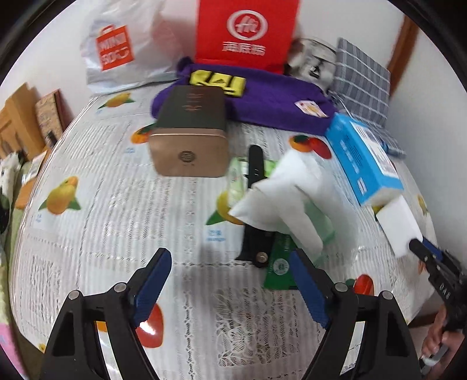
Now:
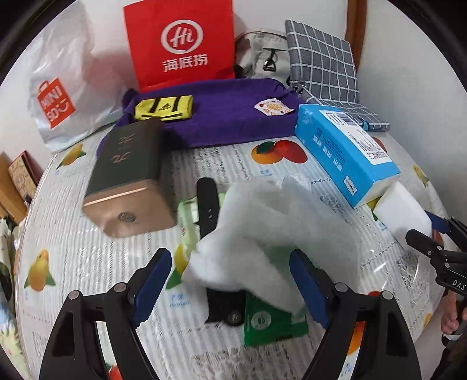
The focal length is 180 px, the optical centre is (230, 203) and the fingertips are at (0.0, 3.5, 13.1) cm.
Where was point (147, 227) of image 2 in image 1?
[198, 171]
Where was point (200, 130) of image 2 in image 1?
[251, 109]
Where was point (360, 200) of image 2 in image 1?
[367, 200]
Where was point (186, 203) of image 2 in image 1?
[239, 159]
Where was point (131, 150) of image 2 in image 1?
[201, 105]
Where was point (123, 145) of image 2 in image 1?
[193, 99]
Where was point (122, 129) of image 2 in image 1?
[185, 87]
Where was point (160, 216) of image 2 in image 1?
[215, 164]
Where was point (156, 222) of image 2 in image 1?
[208, 168]
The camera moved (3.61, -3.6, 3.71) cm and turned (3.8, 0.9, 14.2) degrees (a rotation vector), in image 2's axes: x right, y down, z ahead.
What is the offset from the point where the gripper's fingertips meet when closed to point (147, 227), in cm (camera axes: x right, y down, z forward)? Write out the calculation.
In image 1: (198, 171)
Lens distortion: too large to triangulate
Estimated depth ≈ 16.2 cm
Right of the camera ≈ -8.1 cm
Down from the camera ≈ 2.4 cm
Offset = (right, down, depth) - fingertips = (-8.1, 2.4, 16.2) - (0.0, 3.5, 13.1) = (-8.1, -1.1, 3.1) cm
Between the fingers? no
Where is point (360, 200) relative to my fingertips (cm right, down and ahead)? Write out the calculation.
In image 1: (367, 200)
Lens distortion: too large to triangulate
Estimated depth ≈ 17.0 cm
Right of the camera ≈ 15.3 cm
Down from the camera ≈ -0.3 cm
Offset = (right, down, depth) - fingertips = (15.3, -0.3, 17.0) - (0.0, 3.5, 13.1) = (15.3, -3.8, 3.9) cm
Between the fingers? no
